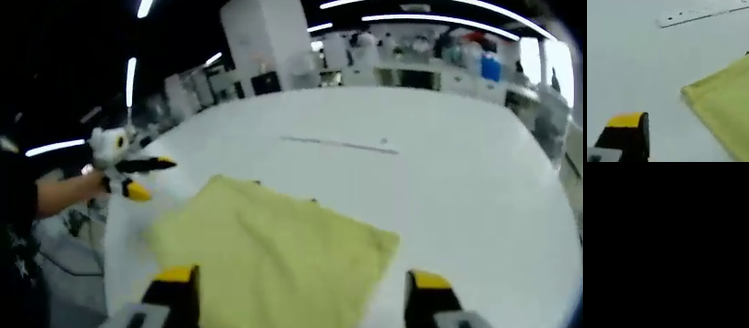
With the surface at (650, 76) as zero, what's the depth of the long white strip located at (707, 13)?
Behind the surface at (650, 76), at a greater camera distance, sits the long white strip located at (707, 13), by 12.6 cm.
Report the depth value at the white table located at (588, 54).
Relative to the camera, the white table located at (588, 54) sits at a depth of 34.1 cm.
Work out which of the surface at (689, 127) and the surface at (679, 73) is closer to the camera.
Weighing the surface at (689, 127) against the surface at (679, 73) for camera distance, the nearer is the surface at (689, 127).
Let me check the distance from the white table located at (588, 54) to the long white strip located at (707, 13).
The straight-line distance between the white table located at (588, 54) and the long white strip located at (707, 13) is 30.0 cm.
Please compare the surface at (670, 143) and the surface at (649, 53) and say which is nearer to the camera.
In the comparison between the surface at (670, 143) and the surface at (649, 53), the closer to the camera is the surface at (670, 143).
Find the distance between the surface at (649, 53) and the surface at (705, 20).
The real-world distance between the surface at (649, 53) and the surface at (705, 20) is approximately 16.7 cm.
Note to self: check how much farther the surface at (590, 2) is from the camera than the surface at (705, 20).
Taking the surface at (705, 20) as the reference, the surface at (590, 2) is farther away by 21.1 cm.
